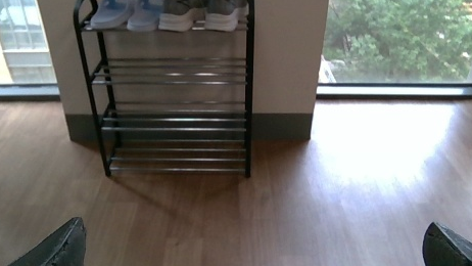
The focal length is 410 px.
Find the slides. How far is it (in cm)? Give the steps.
Location: (108, 12)
Edges: (97, 12), (133, 12)
Apparent span = 133 - 97 = 36 px
Real span: about 10.1 cm
Depth = focal length * real span / apparent span = 410 * 10.1 / 36 = 115.0 cm
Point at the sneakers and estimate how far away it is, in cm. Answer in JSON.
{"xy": [199, 6], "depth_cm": 116.5}
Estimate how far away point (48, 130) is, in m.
1.600
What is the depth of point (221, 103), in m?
1.486
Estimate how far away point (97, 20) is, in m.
1.152
